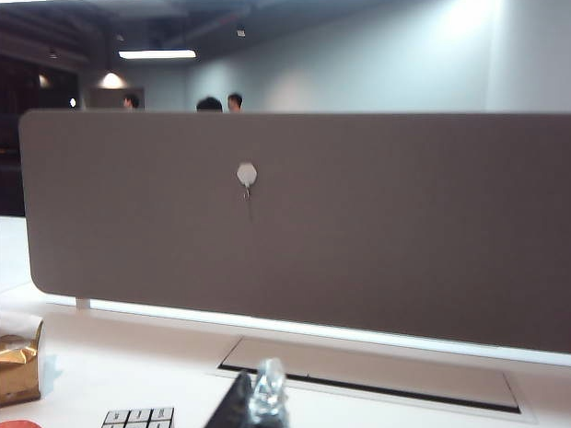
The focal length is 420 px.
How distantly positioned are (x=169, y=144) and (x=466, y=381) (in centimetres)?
53.7

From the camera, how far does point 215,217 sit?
66.0 centimetres

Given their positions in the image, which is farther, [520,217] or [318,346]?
[318,346]

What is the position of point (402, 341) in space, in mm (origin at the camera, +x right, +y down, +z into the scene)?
(182, 197, 648)

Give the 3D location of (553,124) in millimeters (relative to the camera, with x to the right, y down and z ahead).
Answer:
(337, -113, 523)

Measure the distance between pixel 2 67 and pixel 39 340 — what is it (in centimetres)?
530.1

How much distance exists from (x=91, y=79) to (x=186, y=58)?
4.205ft

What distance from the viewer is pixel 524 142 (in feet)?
1.76

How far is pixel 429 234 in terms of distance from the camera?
0.58m

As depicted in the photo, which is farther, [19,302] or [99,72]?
[99,72]

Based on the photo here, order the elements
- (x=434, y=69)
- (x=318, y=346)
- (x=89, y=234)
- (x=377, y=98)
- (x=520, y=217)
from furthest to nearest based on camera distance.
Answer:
(x=377, y=98), (x=434, y=69), (x=89, y=234), (x=318, y=346), (x=520, y=217)

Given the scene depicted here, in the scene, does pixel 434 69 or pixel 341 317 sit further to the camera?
pixel 434 69

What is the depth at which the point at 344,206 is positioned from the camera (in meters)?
0.61

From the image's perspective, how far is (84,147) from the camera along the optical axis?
693mm

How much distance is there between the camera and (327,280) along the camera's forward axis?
24.96 inches

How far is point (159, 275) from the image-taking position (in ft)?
2.30

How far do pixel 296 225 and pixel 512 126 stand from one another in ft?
1.05

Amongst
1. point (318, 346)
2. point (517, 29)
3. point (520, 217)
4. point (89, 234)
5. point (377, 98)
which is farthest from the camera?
point (377, 98)

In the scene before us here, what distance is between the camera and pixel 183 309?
0.70 metres

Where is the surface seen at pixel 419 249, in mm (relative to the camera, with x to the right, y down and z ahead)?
(191, 51, 593)

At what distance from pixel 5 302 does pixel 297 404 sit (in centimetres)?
61.3

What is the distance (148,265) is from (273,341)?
9.67 inches

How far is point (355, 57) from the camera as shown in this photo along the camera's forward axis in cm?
430.3
